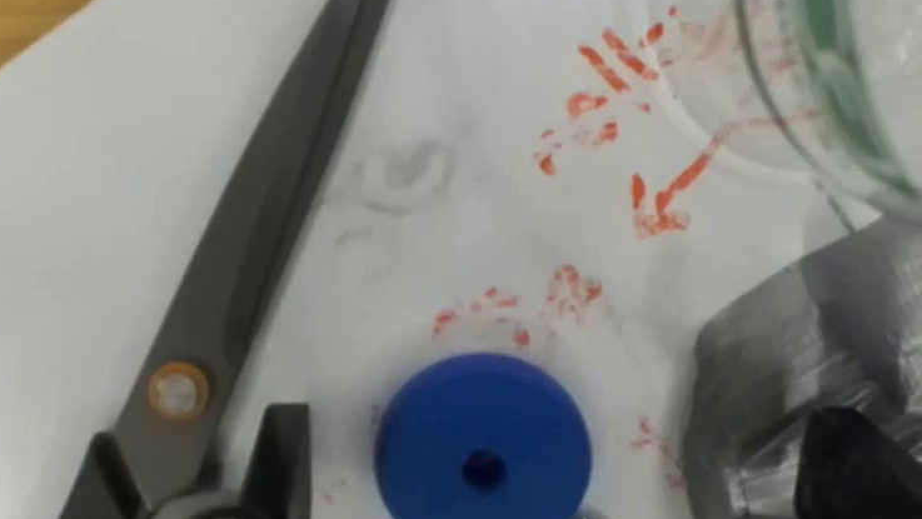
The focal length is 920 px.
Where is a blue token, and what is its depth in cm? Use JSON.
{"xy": [484, 450], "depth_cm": 16.0}
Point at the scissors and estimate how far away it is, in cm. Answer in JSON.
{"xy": [150, 465], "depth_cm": 16.0}
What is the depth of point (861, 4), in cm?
14.9
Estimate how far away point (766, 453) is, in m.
0.17
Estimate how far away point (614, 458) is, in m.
0.17
